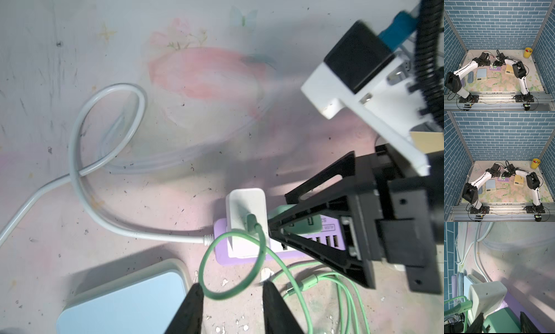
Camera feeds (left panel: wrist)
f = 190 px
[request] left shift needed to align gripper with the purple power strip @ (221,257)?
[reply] Yes.
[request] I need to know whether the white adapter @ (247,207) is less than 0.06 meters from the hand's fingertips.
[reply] No.
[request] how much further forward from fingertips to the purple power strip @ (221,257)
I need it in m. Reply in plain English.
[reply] For the fingertips to be even with the purple power strip @ (221,257), the arm must advance 0.087 meters.
